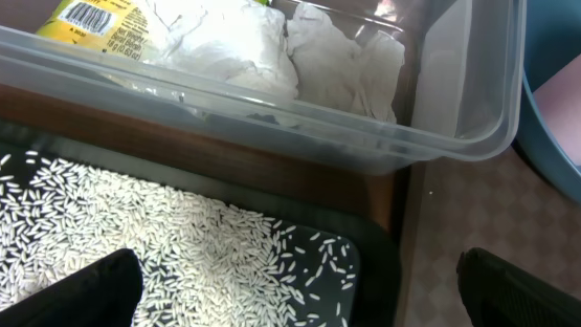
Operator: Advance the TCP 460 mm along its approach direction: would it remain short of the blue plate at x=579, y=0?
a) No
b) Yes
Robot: a)
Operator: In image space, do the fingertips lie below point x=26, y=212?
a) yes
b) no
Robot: a)
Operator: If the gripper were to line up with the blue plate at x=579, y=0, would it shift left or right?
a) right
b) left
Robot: a)
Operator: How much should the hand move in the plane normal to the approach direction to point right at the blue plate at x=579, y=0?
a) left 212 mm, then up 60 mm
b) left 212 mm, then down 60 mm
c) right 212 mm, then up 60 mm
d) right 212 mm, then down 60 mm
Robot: c)
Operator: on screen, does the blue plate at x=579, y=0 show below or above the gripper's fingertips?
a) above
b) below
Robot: a)
